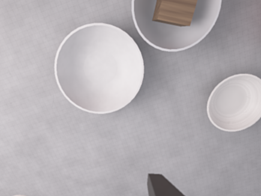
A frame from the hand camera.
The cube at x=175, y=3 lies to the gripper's right.
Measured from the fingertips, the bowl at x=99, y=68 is thirty-three centimetres away.
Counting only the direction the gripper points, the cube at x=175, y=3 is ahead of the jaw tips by twenty-eight centimetres.
